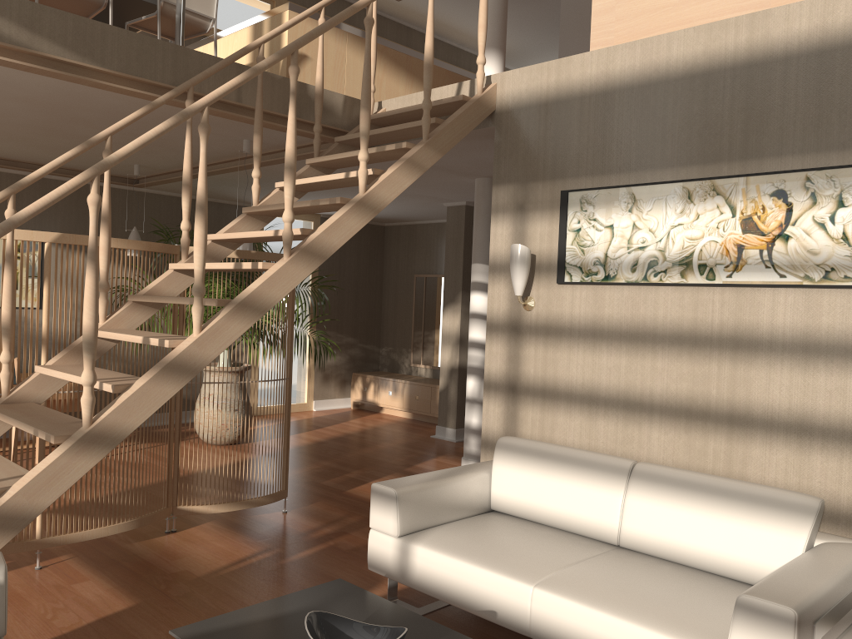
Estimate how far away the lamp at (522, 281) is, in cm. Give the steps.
Endpoints: (524, 245), (524, 309)
Physical size ≈ 34.7 cm
Size in the image = 309 - 245 = 64 px
Focal length ≈ 740 px
Depth = focal length · physical size / size in the image = 740 · 34.7 / 64 = 401.2 cm
